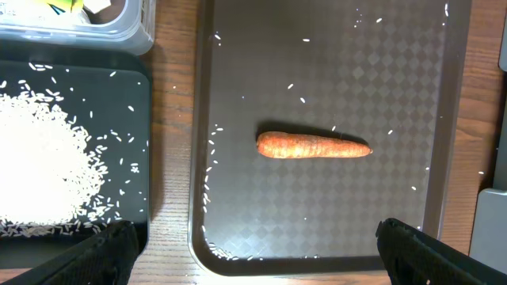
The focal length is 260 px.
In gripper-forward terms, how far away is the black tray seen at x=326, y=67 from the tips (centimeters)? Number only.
21.9
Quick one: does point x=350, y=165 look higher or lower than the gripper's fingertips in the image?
higher
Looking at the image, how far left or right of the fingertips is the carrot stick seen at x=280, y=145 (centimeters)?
right: 2.6
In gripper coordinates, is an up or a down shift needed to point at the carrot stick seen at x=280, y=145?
down
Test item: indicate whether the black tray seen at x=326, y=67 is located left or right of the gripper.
right
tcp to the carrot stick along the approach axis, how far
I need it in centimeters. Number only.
16.3
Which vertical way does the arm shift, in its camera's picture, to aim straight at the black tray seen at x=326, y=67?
up
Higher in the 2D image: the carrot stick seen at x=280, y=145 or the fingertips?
the carrot stick seen at x=280, y=145
